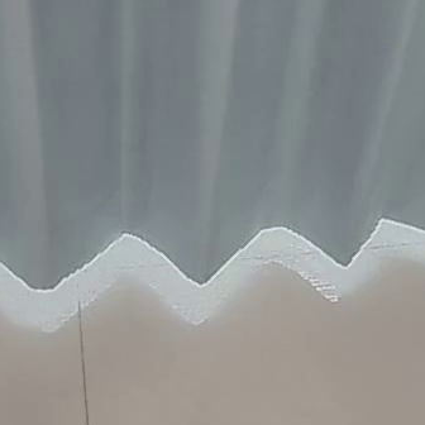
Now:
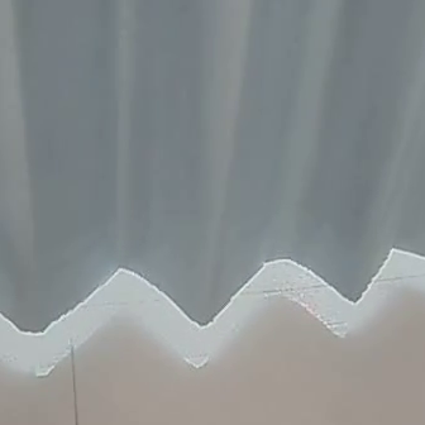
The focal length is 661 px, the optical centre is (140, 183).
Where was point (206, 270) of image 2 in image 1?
[202, 232]
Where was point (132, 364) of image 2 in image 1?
[135, 320]
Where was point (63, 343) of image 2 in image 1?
[72, 301]
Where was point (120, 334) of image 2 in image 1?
[125, 293]
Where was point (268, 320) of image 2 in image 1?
[264, 283]
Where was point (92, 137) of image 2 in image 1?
[100, 107]
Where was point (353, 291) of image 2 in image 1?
[344, 256]
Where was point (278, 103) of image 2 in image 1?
[271, 75]
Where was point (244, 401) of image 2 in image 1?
[241, 355]
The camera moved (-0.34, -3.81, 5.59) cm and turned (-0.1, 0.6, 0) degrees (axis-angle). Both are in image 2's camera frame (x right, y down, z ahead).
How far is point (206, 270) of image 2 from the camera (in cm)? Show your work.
Same point in image 1: (202, 232)
Lens distortion: small
Without the rotation = (202, 232) rotated by (0.1, -0.6, 0) degrees = (195, 231)
Shift in y = 231 - 270 = -39 px
Pixels from centre = 231 - 183 = 48 px
Depth = (focal length * move down - pixels from centre * move ahead) / shift = (661 * (-3.81) - 48 * 5.59) / (-39) = (-2518.41 - 268.32) / (-39) = -2786.73 / (-39) = 71.5 cm
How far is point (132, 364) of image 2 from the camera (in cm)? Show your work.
Same point in image 1: (135, 320)
Lens distortion: small
Without the rotation = (135, 320) rotated by (0.1, -0.6, 0) degrees = (128, 319)
Shift in y = 319 - 364 = -45 px
Pixels from centre = 319 - 183 = 136 px
Depth = (focal length * move down - pixels from centre * move ahead) / shift = (661 * (-3.81) - 136 * 5.59) / (-45) = (-2518.41 - 760.24) / (-45) = -3278.65 / (-45) = 72.9 cm
